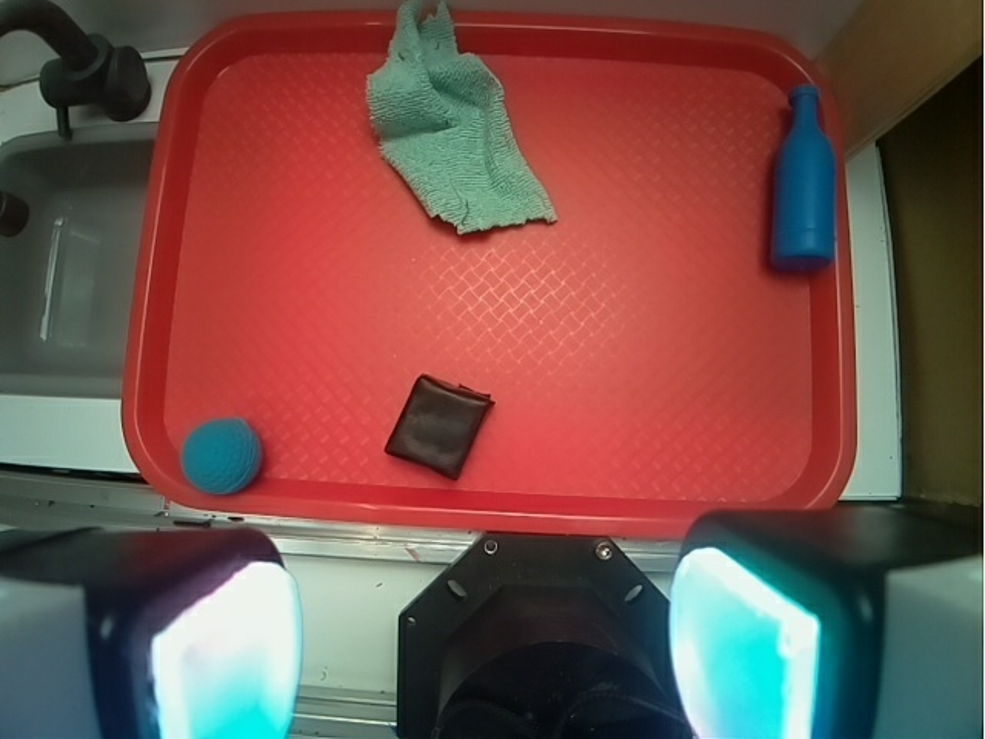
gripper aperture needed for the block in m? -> 0.042
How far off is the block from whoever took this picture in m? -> 0.279
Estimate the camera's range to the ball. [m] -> 0.268
